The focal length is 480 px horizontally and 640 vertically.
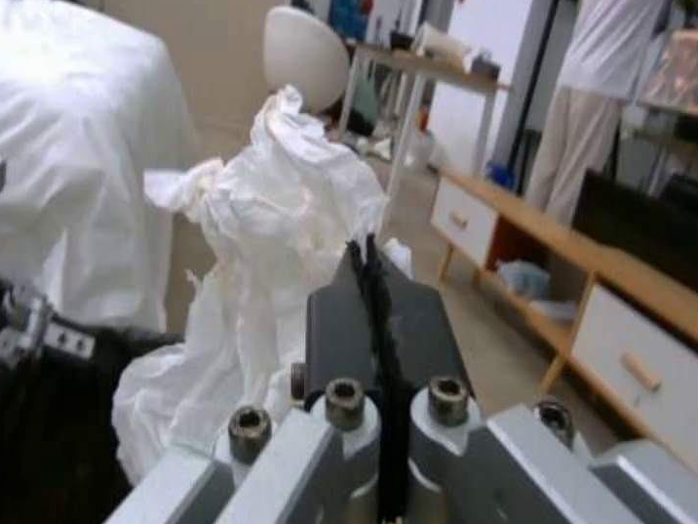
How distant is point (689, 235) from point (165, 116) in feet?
5.44

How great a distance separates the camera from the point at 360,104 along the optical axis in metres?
5.32

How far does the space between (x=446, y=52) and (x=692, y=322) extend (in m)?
1.87

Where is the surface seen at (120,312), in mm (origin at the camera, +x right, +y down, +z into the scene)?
(-315, 52, 634)

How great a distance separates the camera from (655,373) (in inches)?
51.07

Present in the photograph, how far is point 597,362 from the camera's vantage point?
4.820 ft

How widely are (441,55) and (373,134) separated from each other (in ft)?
8.82

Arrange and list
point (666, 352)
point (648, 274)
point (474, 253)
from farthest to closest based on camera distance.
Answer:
point (474, 253)
point (648, 274)
point (666, 352)

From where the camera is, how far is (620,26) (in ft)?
7.47

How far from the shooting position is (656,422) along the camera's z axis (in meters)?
1.26

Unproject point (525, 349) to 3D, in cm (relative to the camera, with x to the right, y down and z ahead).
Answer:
(70.4, 26.4, 193.1)

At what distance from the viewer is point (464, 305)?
7.017ft

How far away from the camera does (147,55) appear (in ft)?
4.47

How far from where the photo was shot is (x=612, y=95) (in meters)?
2.35

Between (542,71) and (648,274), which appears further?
(542,71)

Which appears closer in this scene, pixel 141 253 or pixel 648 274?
pixel 141 253

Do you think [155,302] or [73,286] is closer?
[73,286]

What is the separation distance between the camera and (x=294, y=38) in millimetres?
3174

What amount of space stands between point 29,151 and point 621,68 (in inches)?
97.75

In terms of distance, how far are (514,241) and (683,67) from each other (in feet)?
5.13

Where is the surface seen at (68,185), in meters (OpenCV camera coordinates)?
(-0.372, -0.076, 0.609)

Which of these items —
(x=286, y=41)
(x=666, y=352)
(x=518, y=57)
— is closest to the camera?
(x=666, y=352)

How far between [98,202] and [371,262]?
0.62 metres
